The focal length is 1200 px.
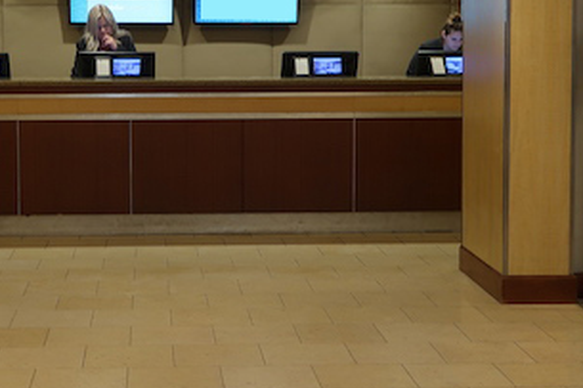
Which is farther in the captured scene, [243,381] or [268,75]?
[268,75]

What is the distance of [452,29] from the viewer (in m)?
10.9

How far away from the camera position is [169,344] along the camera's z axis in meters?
6.37

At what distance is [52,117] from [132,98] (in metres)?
0.65

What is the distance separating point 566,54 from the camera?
7.11 meters

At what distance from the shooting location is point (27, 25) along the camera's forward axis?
13.7 meters

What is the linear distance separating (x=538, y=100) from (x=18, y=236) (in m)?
4.34

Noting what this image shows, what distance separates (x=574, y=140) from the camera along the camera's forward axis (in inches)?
284

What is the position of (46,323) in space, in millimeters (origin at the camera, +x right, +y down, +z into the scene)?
(-1376, 731, 6759)

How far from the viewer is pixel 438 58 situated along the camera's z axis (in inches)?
402

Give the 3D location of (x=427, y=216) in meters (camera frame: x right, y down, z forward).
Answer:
(1.08, 0.18, 9.76)

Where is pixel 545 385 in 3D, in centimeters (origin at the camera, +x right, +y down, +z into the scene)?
(118, 89, 581)

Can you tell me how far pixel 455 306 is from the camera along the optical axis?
729 cm

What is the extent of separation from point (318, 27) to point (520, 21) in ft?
23.4

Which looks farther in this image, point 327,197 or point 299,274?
point 327,197

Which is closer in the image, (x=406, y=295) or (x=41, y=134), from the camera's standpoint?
(x=406, y=295)

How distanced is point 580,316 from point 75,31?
825 cm

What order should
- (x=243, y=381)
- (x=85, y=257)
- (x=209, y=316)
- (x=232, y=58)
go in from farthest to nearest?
(x=232, y=58), (x=85, y=257), (x=209, y=316), (x=243, y=381)

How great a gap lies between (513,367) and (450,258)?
2692 millimetres

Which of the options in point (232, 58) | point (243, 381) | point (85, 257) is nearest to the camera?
point (243, 381)

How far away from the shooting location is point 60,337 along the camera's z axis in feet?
21.3

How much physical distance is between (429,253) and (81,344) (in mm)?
3339

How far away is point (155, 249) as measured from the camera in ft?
29.5
